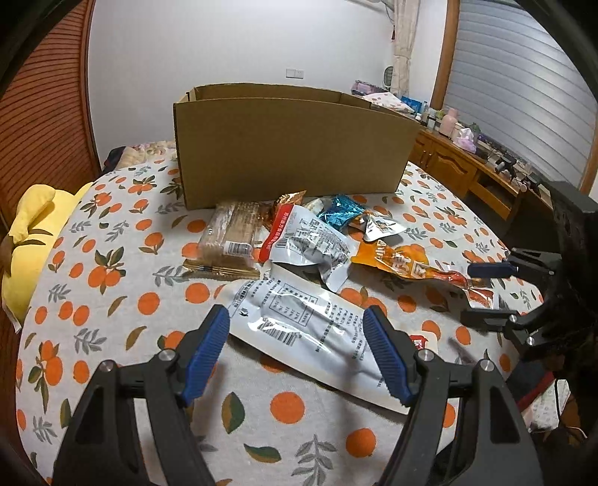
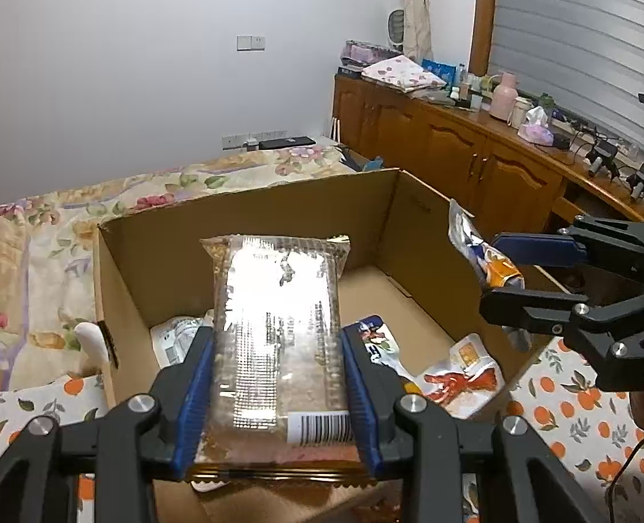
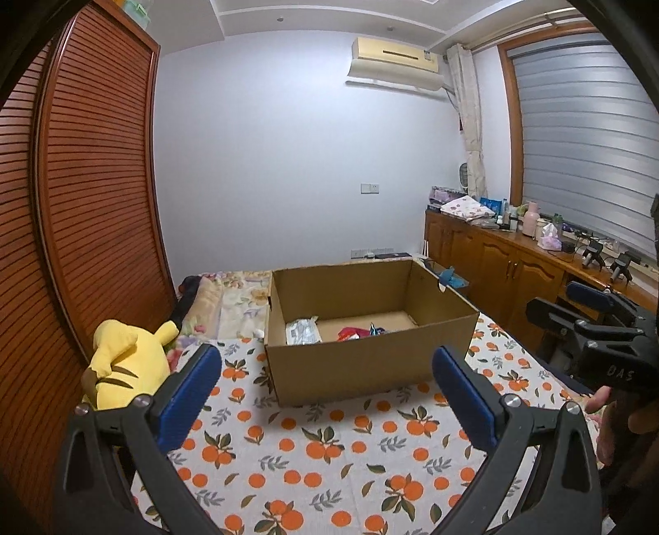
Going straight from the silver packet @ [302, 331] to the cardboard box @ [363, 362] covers 19 centimeters.
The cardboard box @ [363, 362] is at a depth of 31 centimeters.
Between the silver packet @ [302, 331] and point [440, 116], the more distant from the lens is point [440, 116].
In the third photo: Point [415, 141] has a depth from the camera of 204 centimeters.
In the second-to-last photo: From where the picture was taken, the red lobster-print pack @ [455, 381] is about 28 centimeters away.
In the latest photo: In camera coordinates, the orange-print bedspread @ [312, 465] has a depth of 24 centimeters.
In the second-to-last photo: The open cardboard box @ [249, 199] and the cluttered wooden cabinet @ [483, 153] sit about 138 centimeters from each other.
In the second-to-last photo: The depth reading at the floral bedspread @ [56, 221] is 84 centimeters.
